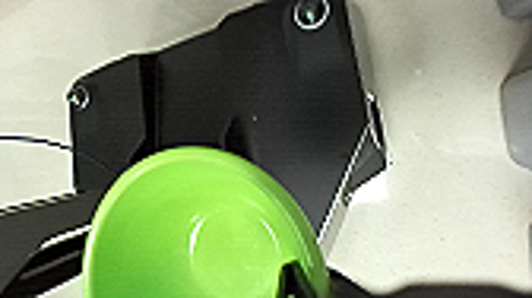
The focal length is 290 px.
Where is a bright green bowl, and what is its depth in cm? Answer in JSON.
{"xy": [201, 226], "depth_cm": 17.1}
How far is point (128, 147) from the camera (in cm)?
59.2
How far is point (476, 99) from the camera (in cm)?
62.3
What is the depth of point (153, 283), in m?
0.158
